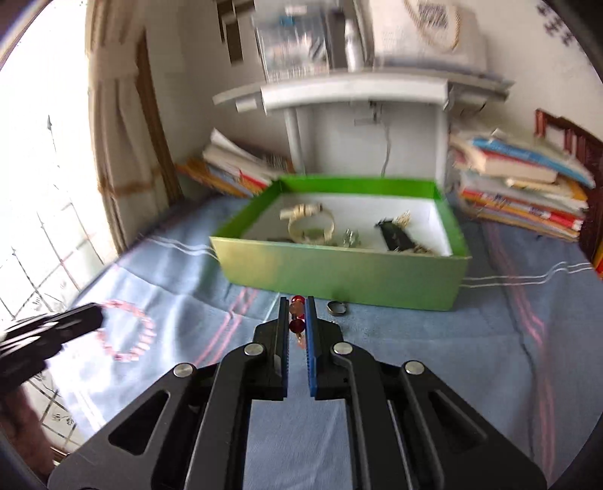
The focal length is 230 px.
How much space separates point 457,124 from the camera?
29.8cm

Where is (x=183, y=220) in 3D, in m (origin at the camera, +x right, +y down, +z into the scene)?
(-0.270, -0.058, 0.500)

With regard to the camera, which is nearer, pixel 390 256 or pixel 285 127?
pixel 390 256

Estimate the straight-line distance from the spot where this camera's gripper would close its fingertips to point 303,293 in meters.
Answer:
0.131

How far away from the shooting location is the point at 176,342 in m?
0.222

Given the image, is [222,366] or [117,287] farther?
[117,287]

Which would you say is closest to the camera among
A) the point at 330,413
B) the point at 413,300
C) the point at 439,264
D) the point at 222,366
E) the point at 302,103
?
the point at 222,366

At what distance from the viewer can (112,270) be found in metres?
0.370

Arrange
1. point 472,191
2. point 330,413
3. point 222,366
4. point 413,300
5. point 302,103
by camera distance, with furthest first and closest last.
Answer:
point 472,191 → point 302,103 → point 413,300 → point 330,413 → point 222,366

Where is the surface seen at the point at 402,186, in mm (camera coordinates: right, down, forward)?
(169, -95, 341)

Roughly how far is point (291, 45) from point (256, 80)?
0.731 ft

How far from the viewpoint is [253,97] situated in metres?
0.293

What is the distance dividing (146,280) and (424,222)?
468mm

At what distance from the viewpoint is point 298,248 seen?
0.220m

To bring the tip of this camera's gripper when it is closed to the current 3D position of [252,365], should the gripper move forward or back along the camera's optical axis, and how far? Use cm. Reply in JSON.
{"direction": "back", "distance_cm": 5.9}

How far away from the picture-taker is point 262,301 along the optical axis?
26.7cm

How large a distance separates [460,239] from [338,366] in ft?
0.630

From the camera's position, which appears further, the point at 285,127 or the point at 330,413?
the point at 285,127

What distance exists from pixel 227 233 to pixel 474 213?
0.405 metres

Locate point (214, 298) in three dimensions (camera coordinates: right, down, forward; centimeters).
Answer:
(-10.7, 6.9, 28.0)

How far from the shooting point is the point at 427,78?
0.192 m

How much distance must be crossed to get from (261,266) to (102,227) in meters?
0.480

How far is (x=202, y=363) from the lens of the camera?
19.9cm

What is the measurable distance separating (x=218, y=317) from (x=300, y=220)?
0.585 ft

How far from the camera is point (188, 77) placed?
50.0 cm

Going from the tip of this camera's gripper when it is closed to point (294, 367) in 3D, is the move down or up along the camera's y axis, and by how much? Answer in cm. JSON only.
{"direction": "down", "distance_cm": 7.5}

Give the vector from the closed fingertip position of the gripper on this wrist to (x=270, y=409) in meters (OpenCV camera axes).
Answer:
(-0.025, 0.101, 0.029)
